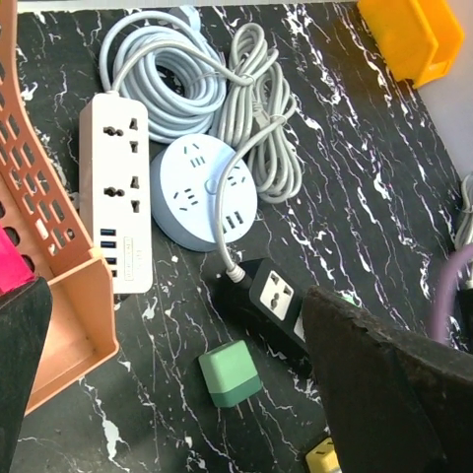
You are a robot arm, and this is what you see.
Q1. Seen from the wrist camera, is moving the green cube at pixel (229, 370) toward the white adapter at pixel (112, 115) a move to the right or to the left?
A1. Left

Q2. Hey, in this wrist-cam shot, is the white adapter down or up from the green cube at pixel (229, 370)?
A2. Up

